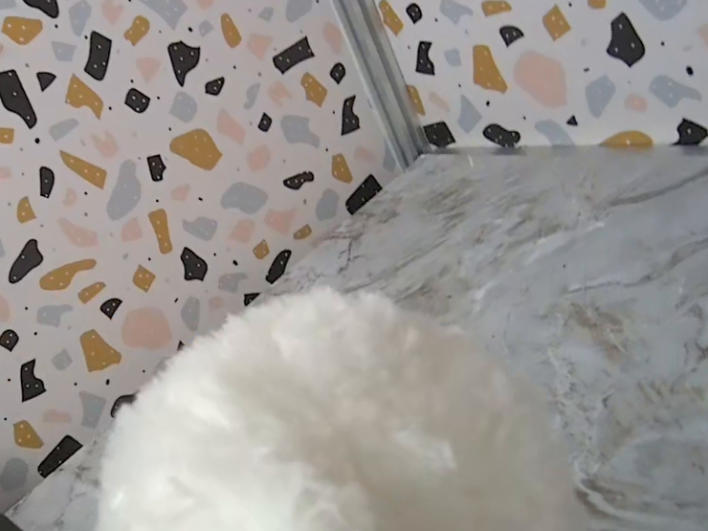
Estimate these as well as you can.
Operator: Tell me which of the surface at 555,352 and the surface at 392,401 sits nearer to the lens.
Robot: Closer: the surface at 392,401
Operator: Figure out the depth difference between the surface at 318,248 and the closer surface at 648,514
Roughly is fine.
Robot: The surface at 318,248 sits 0.42 m further back.
Operator: Tell me which of the surface at 235,342 and the surface at 309,219 sits nearer to the lens.
Robot: The surface at 235,342 is closest.
Operator: From where this photo was taken, how far away is the surface at 214,141? Roughly is fine.
Robot: About 0.77 m.
